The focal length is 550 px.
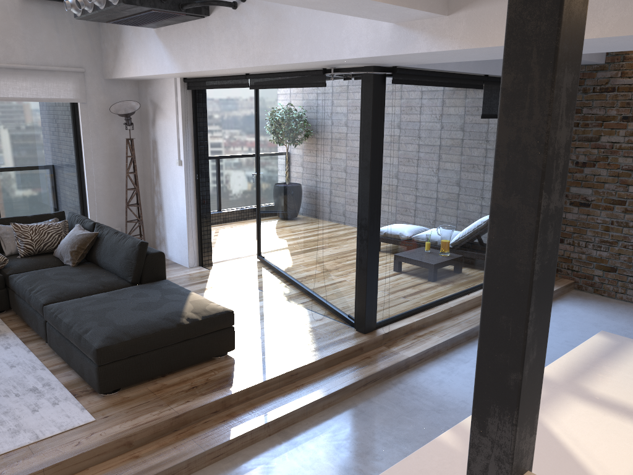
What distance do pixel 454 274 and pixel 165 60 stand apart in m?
3.35

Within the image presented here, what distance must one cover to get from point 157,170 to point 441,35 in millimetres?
4292

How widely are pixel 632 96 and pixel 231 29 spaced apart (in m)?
4.01

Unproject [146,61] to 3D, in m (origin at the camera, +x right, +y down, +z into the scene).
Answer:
(-1.66, -1.79, 5.33)

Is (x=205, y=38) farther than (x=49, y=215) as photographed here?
No

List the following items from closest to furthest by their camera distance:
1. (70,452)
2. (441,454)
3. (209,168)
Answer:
(441,454)
(70,452)
(209,168)

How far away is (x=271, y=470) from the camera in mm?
3034

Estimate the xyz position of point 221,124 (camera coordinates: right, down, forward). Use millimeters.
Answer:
(-7430, -9543, 42922)

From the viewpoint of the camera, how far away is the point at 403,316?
4.74m

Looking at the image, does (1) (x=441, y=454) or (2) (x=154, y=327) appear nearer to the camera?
(1) (x=441, y=454)

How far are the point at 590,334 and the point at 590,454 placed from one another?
142 inches

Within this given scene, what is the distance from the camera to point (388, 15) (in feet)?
9.38

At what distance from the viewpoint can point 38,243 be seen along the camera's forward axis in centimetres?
513

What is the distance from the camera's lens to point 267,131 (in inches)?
235

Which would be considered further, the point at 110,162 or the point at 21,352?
the point at 110,162

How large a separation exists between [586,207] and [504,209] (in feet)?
18.3

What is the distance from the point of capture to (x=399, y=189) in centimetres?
441

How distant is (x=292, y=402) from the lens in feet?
11.7

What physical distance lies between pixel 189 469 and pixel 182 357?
0.87 meters

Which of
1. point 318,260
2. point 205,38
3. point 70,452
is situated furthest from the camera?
point 318,260

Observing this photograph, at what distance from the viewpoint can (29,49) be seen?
18.3 ft

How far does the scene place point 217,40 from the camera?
439 centimetres

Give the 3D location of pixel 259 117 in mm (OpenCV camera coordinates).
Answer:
(-635, -1444, 6153)
